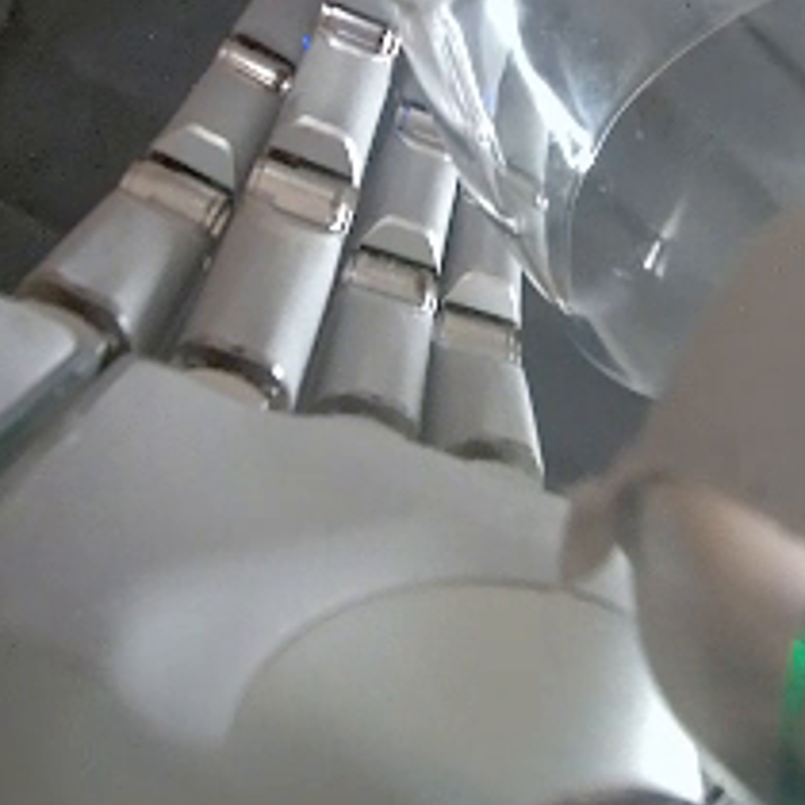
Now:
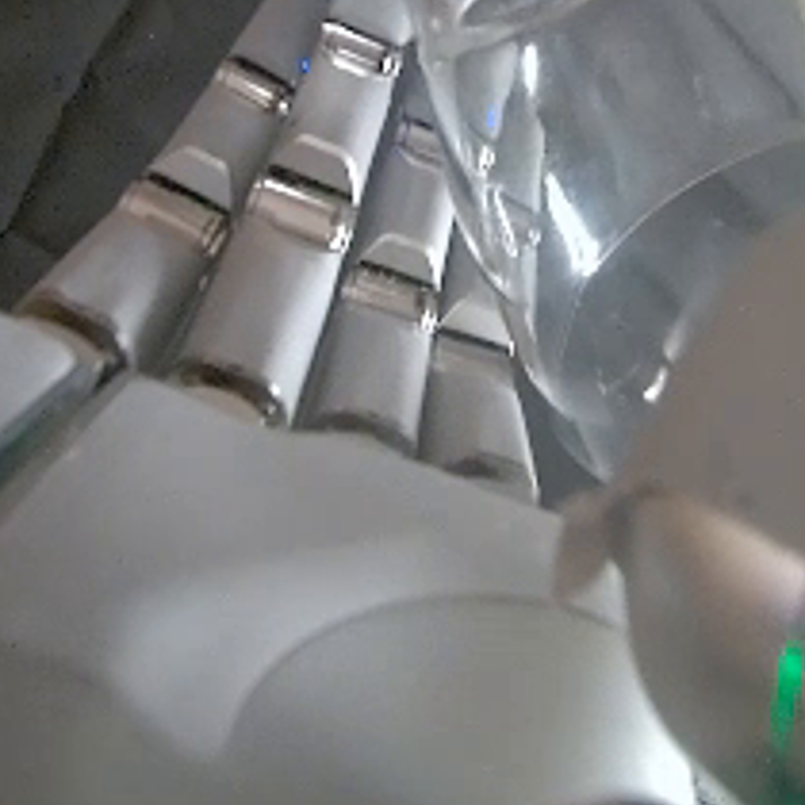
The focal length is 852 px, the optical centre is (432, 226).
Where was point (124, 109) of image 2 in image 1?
[53, 40]
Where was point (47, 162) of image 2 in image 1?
out of view
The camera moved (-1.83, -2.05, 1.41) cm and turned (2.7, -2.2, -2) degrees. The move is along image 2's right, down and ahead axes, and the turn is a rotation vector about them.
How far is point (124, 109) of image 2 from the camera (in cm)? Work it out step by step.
Match in image 1: (53, 40)
Lens distortion: small, but non-square pixels can throw off triangulation
Estimated depth: about 49.4 cm
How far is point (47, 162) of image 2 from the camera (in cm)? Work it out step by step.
Match in image 1: out of view, so can't triangulate
Estimated depth: about 49.1 cm
